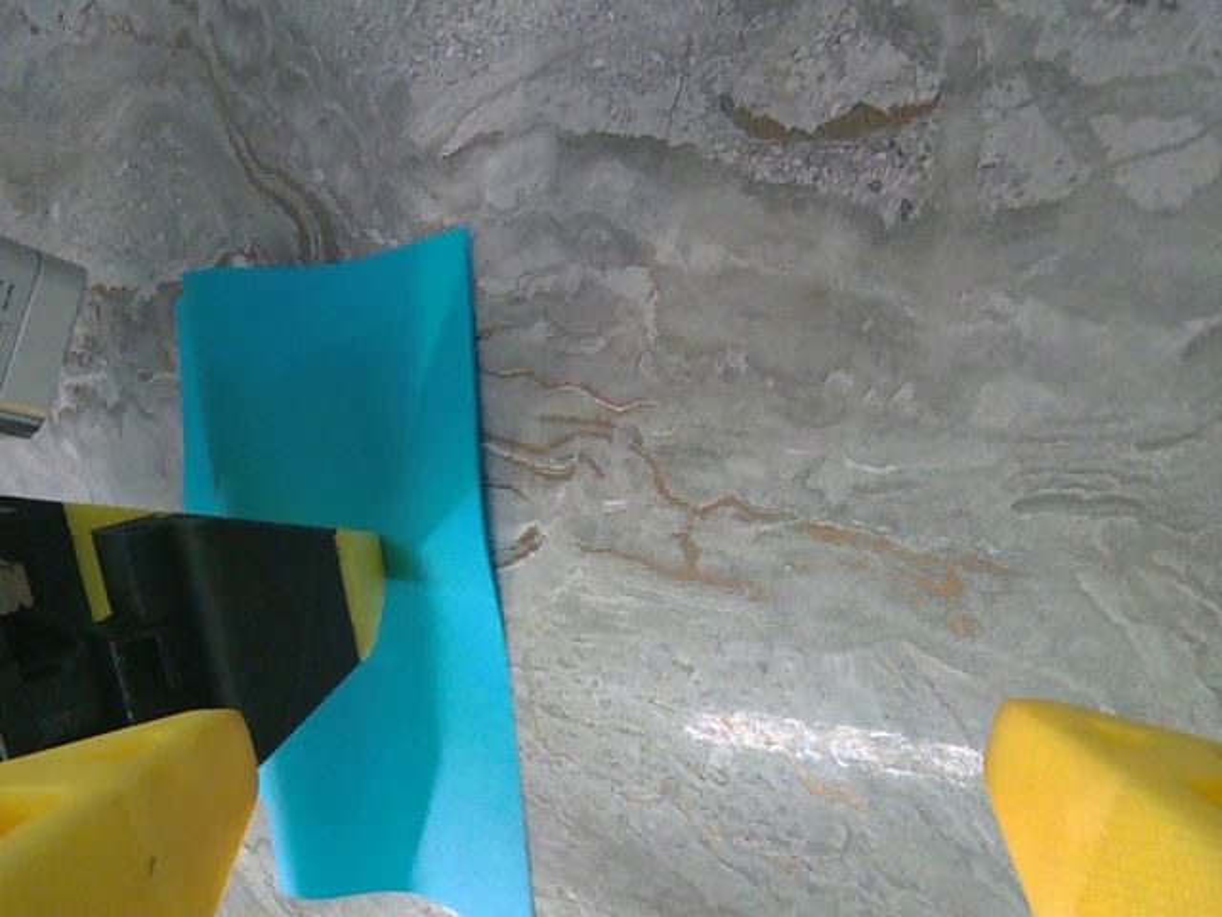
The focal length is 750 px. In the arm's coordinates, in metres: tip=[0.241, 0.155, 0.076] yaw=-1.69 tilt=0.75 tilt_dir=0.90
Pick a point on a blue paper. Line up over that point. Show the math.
Blue paper: pixel (329, 377)
Going straight down, the gripper lands at: (823, 620)
Offset right in the picture ≈ -0.156 m
Offset up in the picture ≈ 0.052 m
Picture right, in the arm's axes = (cos(yaw), sin(yaw)) = (cos(-1.69), sin(-1.69)) = (-0.119, -0.993)
Picture up, in the arm's axes = (-sin(yaw), cos(yaw)) = (0.993, -0.119)
Move = offset right * picture right + offset up * picture up = -0.156 * (-0.119, -0.993) + 0.052 * (0.993, -0.119) = (0.070, 0.149) m
Goal = tip + move = (0.241, 0.155) + (0.070, 0.149) = (0.311, 0.304) m
Distance to move = sqrt(0.070^2 + 0.149^2) = 0.165 m
Lined up before moving (within 0.02 m)? 0.165 >= 0.02, so no
